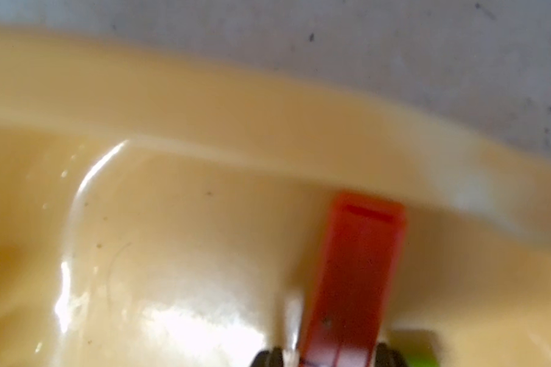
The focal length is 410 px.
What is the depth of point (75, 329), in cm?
10.3
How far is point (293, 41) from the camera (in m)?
0.09
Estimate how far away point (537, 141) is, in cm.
9.8
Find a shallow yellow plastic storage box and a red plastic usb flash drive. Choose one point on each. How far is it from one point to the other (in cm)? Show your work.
Shallow yellow plastic storage box: pixel (25, 308), depth ≈ 9.6 cm
Red plastic usb flash drive: pixel (366, 221), depth ≈ 9.2 cm
Offset across the image ≈ 8.2 cm
Depth offset = 9.6 − 9.2 = 0.4 cm
Straight-line distance = √(offset across the image² + depth offset²) = √(8.2² + 0.4²) = 8.2 cm
